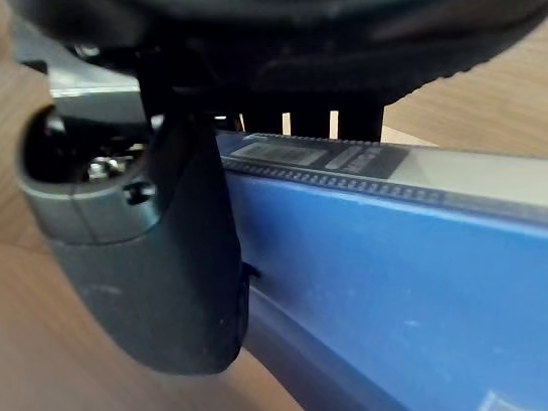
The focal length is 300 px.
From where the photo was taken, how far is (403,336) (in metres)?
0.07

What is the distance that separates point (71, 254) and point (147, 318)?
0.02 m

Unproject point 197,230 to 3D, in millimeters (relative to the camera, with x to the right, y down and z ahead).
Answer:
(-15, 5, 61)

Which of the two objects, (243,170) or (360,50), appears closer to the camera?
(360,50)

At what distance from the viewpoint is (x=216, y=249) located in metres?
0.07

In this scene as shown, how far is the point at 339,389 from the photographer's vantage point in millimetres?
89

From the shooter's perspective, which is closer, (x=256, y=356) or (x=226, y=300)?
(x=226, y=300)

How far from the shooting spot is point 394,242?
0.06 meters

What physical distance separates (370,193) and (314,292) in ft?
0.10

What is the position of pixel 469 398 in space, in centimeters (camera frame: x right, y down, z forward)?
(4.0, 4.0, 6.4)

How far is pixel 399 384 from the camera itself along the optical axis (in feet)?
0.25

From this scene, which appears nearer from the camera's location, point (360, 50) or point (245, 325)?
point (360, 50)

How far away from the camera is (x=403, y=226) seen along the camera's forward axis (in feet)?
0.19

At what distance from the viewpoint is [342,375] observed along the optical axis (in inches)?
3.40

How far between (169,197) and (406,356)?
0.204 ft

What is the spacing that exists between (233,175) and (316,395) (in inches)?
2.82

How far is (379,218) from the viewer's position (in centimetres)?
6.1

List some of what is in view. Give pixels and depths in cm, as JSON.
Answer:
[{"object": "folder", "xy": [397, 282], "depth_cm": 6.3}]
